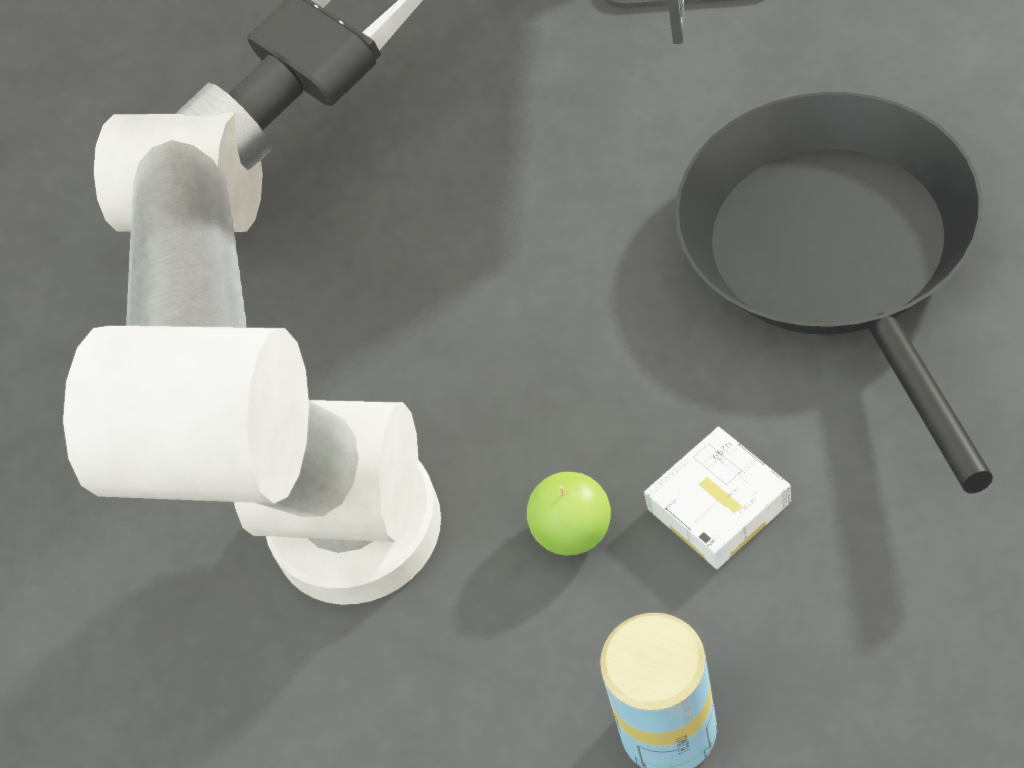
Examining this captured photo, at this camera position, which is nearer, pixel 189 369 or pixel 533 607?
pixel 189 369

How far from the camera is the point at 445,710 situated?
45.72 inches

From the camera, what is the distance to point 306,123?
4.945ft

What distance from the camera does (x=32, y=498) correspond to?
52.12 inches

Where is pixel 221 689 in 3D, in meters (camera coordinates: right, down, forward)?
(-0.213, 0.224, 1.200)

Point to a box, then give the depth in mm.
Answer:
(718, 497), 1189 mm

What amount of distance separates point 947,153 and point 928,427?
0.900ft

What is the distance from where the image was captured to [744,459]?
1.203 metres

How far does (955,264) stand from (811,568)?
0.876ft

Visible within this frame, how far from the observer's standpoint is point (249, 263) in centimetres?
142.4

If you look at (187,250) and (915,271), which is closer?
(187,250)

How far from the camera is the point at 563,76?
148.6 cm

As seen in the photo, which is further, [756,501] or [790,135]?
[790,135]

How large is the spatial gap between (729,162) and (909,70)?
0.192 m

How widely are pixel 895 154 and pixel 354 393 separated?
490mm

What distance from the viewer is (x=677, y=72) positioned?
1.465 meters

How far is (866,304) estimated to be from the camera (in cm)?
128.8

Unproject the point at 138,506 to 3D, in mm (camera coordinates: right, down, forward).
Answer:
(-298, 98, 1302)

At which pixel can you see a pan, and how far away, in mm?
(838, 229), 1333 mm
